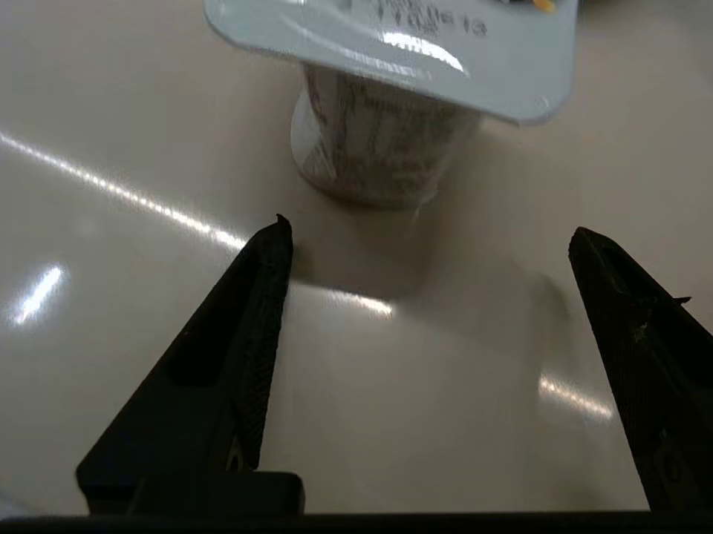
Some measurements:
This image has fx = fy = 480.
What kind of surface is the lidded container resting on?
A shiny, pale surface
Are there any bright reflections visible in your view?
Yes, bright glare streaks
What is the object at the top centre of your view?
It is a small plastic cup with a sealed, flat lid.
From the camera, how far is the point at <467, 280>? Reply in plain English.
The point at <467, 280> sits 0.132 metres from the camera.
